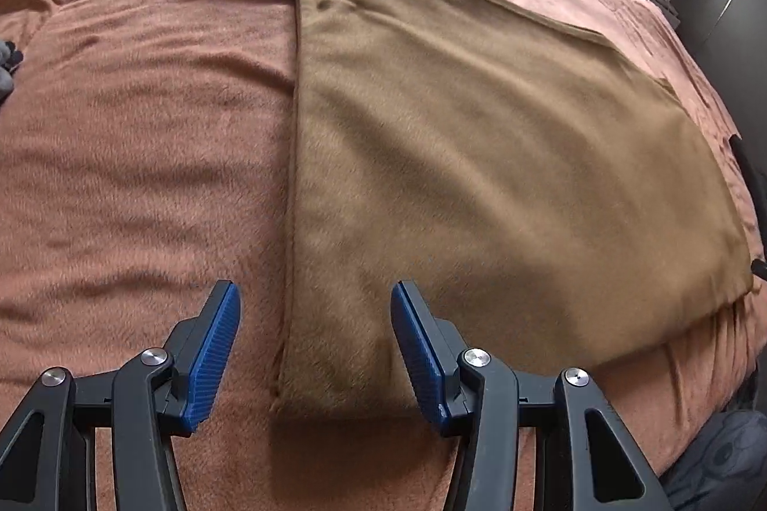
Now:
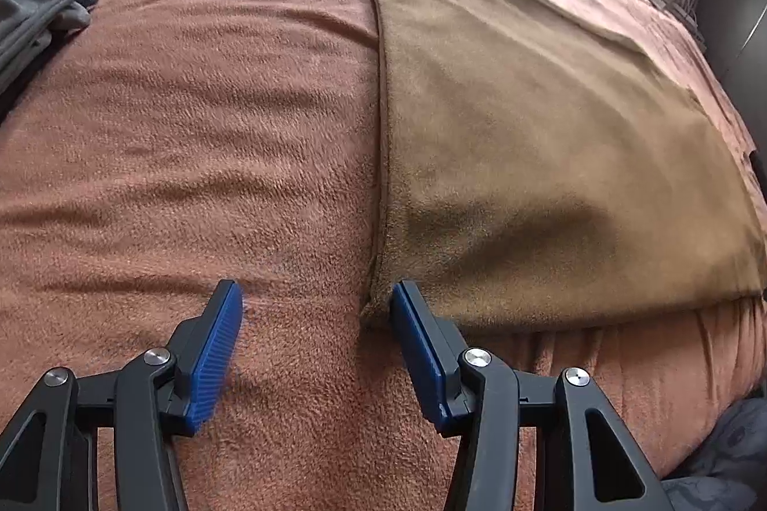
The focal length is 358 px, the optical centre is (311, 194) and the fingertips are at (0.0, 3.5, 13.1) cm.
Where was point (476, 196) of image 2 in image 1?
[393, 273]
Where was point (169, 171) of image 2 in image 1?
[85, 267]
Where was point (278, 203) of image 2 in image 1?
[182, 298]
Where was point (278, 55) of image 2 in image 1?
[186, 118]
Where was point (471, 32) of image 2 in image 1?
[406, 55]
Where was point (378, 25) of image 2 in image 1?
[297, 63]
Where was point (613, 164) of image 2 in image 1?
[568, 200]
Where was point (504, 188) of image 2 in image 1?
[429, 258]
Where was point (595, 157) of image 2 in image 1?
[546, 196]
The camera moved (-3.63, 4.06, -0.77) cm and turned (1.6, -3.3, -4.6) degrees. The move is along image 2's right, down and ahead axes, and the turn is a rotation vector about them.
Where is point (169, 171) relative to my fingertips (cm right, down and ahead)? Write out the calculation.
Match in image 1: (85, 267)
Lens distortion: too large to triangulate
Depth ≈ 15.4 cm
Right of the camera ≈ -6.5 cm
Down from the camera ≈ -1.0 cm
From the fingertips = (right, down, depth) - fingertips = (-6.5, -1.0, 15.4) - (0.0, 3.5, 13.1) = (-6.5, -4.5, 2.3) cm
Between the fingers? no
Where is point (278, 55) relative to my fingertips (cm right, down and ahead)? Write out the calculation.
Match in image 1: (186, 118)
Lens distortion: small
Corrected for the turn = (186, 118) rotated by (-1.6, 3.3, 4.6) degrees = (215, 121)
Shift in y = 121 - 55 = 66 px
Pixels from centre = 121 - 194 = -73 px
Depth = (focal length × move down - pixels from centre × move ahead) / shift = (358 × 4.06 - (-73) × (-0.77)) / 66 = (1453.48 - 56.21) / 66 = 1397.27 / 66 = 21.2 cm
Right of the camera ≈ -2.0 cm
Down from the camera ≈ -8.7 cm
From the fingertips = (right, down, depth) - fingertips = (-2.0, -8.7, 21.2) - (0.0, 3.5, 13.1) = (-2.0, -12.2, 8.1) cm
Between the fingers? no
